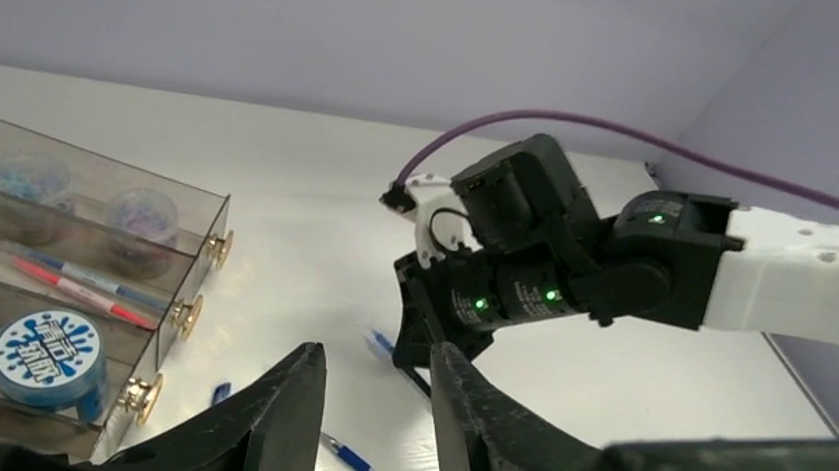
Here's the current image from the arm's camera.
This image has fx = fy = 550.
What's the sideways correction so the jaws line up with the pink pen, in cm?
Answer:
Left: 26.8 centimetres
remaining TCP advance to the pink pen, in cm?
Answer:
Approx. 20.7 centimetres
